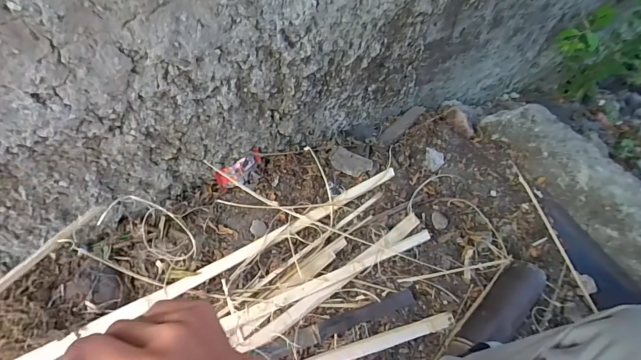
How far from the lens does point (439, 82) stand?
1149mm

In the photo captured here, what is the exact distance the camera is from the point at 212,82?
2.211 feet

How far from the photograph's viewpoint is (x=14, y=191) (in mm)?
625

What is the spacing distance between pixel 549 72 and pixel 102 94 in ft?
6.015

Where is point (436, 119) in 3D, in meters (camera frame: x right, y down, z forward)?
(0.347, -0.182, 1.081)

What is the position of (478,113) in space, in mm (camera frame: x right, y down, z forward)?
(625, -265, 1430)

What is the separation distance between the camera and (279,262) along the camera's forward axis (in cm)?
82.1

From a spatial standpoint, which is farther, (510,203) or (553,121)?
(553,121)

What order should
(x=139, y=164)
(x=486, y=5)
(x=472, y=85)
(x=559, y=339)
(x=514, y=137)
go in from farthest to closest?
1. (x=472, y=85)
2. (x=514, y=137)
3. (x=486, y=5)
4. (x=139, y=164)
5. (x=559, y=339)

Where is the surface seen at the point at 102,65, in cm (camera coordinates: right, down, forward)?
(-33.6, -17.7, 55.2)

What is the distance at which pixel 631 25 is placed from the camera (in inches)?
60.29

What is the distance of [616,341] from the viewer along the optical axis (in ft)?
1.067

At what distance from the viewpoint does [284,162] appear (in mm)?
910

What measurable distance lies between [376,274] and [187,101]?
553mm

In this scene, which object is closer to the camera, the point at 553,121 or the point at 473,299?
the point at 473,299

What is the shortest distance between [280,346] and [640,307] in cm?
57.9

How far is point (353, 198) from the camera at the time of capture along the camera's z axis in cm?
91.4

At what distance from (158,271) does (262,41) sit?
1.696 ft

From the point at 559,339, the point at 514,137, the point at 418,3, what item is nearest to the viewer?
the point at 559,339

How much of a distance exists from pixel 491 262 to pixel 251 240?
591 mm

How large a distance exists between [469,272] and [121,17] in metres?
0.877

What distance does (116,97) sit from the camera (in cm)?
59.7
